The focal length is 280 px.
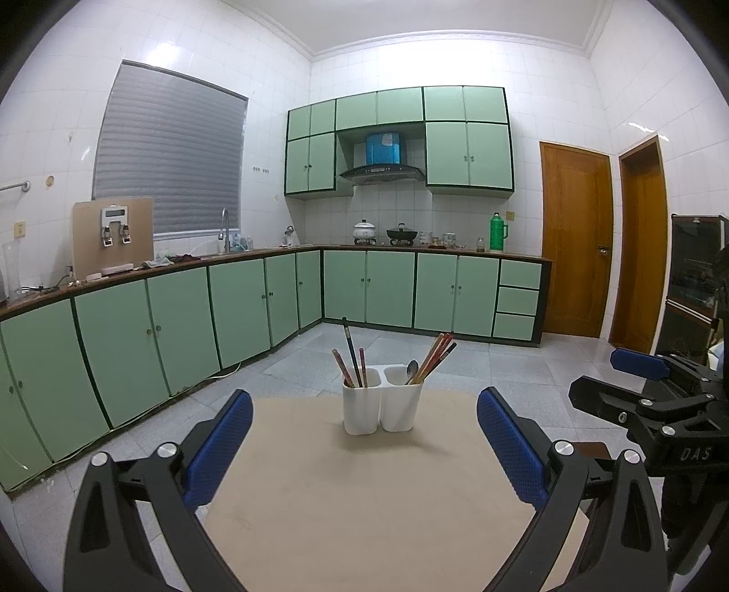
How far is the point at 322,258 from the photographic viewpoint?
2712mm

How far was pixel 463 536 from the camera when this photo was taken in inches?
10.81

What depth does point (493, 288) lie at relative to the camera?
7.089ft

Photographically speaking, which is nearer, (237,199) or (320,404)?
(320,404)

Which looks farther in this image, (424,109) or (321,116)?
(321,116)

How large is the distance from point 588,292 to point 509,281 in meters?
1.166

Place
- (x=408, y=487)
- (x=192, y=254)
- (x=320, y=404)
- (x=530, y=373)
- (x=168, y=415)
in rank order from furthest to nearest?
(x=192, y=254) > (x=530, y=373) > (x=168, y=415) > (x=320, y=404) > (x=408, y=487)

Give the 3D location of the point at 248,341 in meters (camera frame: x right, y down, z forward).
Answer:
(-0.817, 0.227, 1.858)

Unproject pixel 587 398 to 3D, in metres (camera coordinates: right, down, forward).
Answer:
(0.116, 0.046, 0.106)

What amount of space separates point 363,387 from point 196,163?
2.226 metres

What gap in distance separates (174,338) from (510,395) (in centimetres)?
198.1

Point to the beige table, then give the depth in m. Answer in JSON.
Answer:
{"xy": [365, 501], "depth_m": 0.355}

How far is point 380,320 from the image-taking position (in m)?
2.644

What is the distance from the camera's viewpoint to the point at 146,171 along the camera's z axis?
1.320 m

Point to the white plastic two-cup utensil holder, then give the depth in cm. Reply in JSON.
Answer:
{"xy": [382, 400], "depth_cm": 49.3}

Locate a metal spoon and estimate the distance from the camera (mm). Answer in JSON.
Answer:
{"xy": [413, 370], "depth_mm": 539}

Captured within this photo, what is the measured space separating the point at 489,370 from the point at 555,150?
2.336m

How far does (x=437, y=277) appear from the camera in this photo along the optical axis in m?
2.330

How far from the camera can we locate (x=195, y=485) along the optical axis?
65mm

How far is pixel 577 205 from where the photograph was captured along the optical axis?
2080 mm

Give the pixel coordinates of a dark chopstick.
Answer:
(352, 353)
